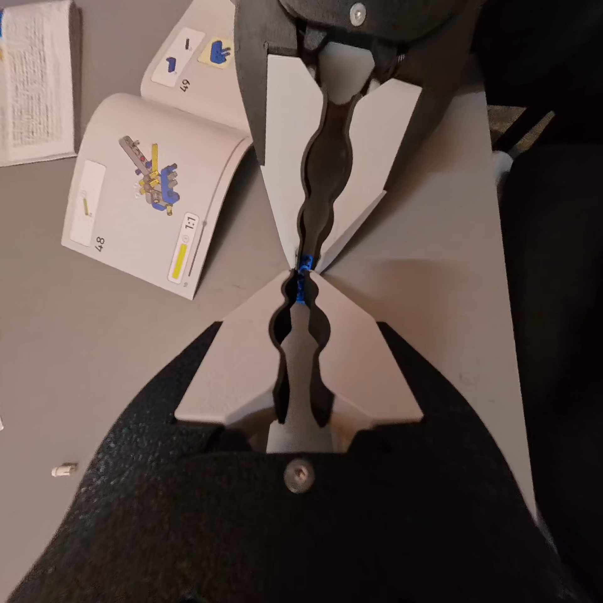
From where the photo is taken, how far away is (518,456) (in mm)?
148

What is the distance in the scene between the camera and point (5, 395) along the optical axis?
0.163 m

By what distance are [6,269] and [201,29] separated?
0.750 feet

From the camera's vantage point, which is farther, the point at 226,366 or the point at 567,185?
the point at 567,185

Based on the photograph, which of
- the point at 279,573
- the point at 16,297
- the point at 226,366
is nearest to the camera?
the point at 279,573

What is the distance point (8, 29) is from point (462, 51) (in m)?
0.320

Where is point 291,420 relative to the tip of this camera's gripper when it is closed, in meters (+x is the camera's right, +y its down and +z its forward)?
(-0.006, 0.087, 0.003)

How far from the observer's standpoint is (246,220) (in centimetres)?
17.6

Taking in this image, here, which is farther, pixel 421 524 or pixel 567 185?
pixel 567 185

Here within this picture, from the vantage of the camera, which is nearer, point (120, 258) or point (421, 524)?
point (421, 524)

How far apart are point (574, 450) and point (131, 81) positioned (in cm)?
38.9

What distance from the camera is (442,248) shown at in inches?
6.64

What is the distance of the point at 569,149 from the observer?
19.2 cm

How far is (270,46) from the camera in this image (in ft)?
0.331

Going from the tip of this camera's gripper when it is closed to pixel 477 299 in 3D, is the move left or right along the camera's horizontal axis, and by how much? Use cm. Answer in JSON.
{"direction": "right", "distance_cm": 11.3}

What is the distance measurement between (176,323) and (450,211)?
19.9cm

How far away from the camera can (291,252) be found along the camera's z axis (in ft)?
0.497

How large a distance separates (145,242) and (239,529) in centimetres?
17.5

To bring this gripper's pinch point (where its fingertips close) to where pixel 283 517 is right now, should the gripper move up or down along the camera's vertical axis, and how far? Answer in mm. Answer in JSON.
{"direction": "down", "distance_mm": 52}

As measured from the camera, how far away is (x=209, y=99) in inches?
7.26

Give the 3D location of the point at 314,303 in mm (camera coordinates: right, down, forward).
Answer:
(5, 1, 107)

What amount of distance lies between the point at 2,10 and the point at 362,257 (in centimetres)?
33.5

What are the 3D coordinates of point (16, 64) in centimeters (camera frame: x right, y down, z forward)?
(-21.6, -18.0, 19.2)

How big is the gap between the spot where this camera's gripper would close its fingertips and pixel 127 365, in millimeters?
127

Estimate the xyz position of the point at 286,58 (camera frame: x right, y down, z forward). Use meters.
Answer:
(-0.006, -0.098, 0.102)

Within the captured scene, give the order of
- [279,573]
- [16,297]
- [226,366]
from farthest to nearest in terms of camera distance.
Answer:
1. [16,297]
2. [226,366]
3. [279,573]

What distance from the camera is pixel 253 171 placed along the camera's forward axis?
0.596 ft
